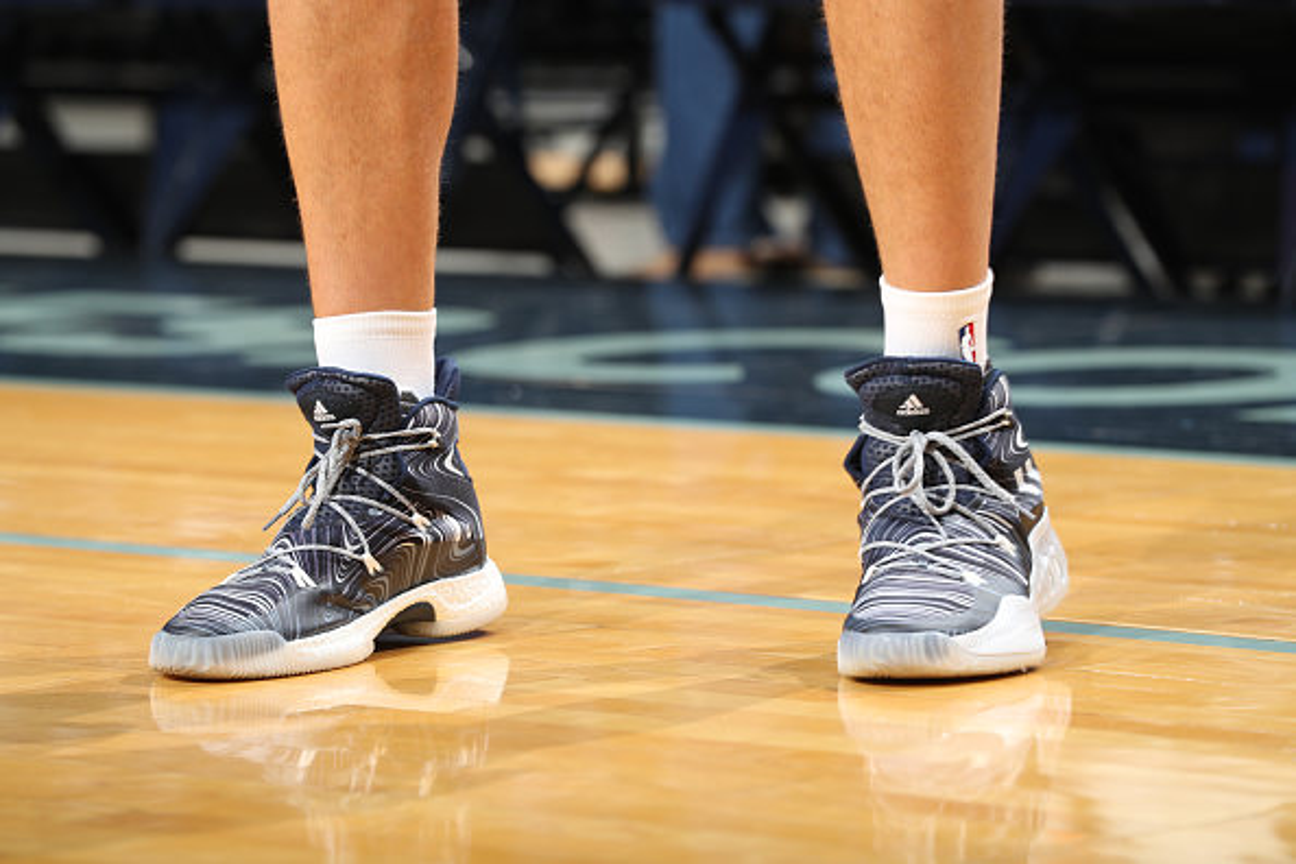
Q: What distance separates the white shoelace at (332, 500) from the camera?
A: It's roughly 226 cm from the lens.
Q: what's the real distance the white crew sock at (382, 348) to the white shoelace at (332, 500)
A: About 10 cm.
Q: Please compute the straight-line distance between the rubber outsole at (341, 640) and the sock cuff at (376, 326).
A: Roughly 21 cm.
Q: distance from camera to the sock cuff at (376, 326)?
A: I'd say 226 cm.
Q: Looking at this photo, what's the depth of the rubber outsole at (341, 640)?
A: That's 220 cm.
